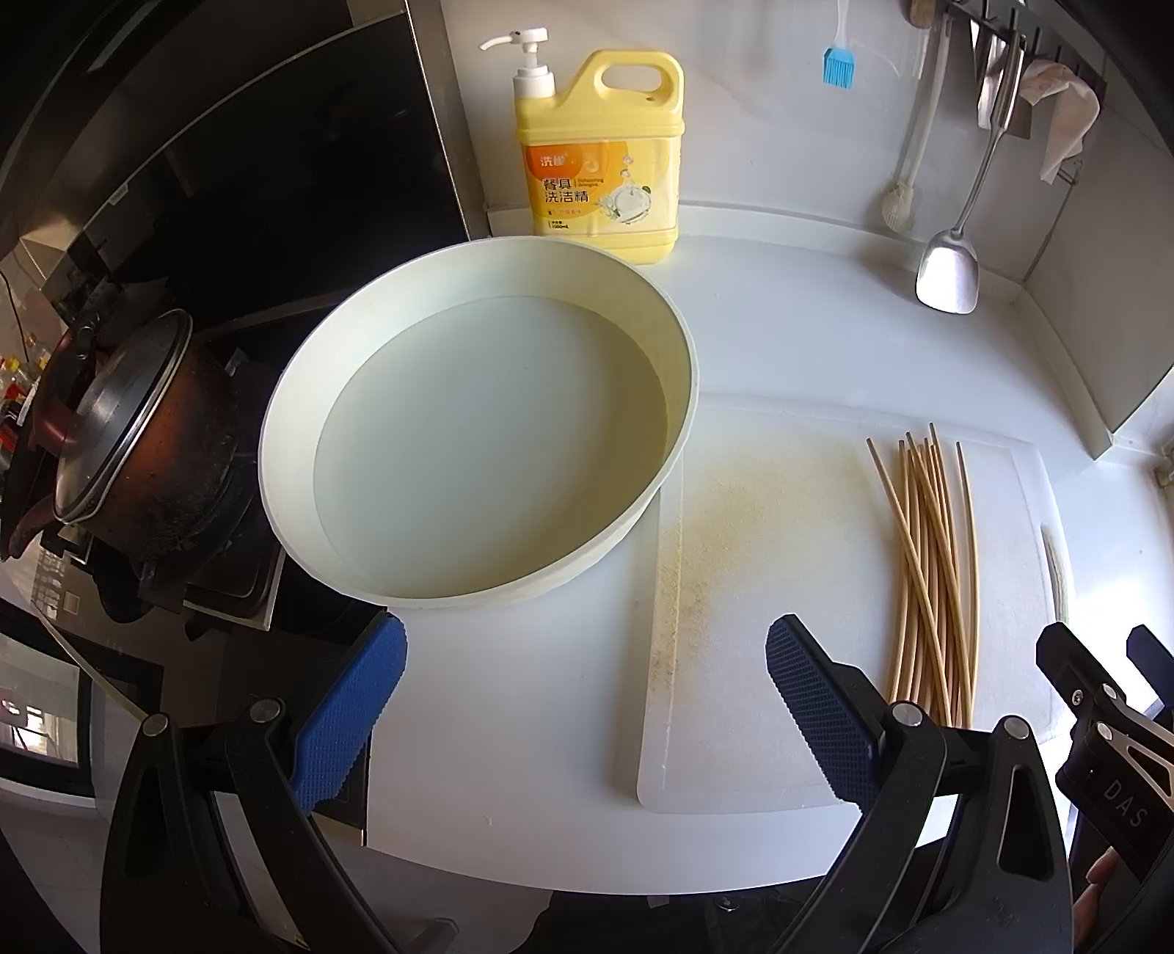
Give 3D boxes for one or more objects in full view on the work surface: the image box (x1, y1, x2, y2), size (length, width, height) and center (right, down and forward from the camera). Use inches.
1. white round basin: [259, 237, 698, 608], [11.2, 10.8, 2.9], [-3.1, -2.0, 11.6] in

